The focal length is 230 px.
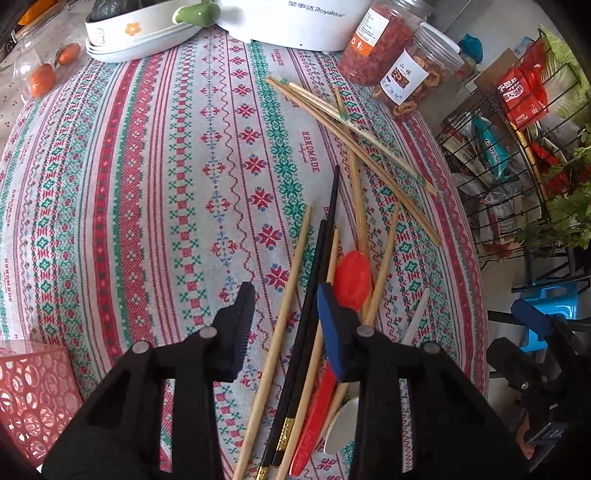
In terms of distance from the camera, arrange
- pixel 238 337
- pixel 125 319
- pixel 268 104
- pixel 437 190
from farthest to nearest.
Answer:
pixel 437 190 > pixel 268 104 > pixel 125 319 > pixel 238 337

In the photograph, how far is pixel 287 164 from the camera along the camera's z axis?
6.87 inches

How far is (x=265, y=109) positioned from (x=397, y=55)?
0.166 m

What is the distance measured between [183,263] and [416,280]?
0.188 metres

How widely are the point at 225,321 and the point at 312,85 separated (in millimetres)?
235

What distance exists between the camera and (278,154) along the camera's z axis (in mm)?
174

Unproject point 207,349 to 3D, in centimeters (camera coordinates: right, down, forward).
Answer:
(-2.7, 4.1, 6.9)

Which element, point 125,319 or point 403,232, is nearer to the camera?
point 125,319

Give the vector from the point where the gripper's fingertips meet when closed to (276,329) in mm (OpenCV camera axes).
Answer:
(-5, 27, 5)

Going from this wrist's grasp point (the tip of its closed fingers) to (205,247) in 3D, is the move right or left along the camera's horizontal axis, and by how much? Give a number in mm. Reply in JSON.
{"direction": "left", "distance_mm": 52}

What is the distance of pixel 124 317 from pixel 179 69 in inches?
9.28

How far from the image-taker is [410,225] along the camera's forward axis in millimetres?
188

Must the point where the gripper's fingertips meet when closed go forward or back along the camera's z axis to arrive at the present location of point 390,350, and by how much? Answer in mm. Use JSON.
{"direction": "back", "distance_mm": 65}

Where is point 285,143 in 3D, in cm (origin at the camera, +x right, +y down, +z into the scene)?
(0.0, -7.4, 17.9)

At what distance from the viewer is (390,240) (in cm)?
16.6

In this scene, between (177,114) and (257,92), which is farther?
(257,92)

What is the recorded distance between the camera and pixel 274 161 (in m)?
0.172

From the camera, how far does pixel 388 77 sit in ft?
0.628

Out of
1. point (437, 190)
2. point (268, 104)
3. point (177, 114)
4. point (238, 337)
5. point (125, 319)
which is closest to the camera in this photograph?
point (238, 337)

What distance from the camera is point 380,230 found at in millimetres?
178

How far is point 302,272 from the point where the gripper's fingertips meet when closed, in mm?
28

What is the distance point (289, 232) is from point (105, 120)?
0.663 feet

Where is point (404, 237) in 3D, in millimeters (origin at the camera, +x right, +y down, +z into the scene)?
(106, 4, 183)

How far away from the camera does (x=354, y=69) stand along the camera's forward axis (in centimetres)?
21.4

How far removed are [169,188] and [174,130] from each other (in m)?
0.054

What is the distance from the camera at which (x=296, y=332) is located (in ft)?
0.464

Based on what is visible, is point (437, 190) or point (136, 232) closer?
point (136, 232)
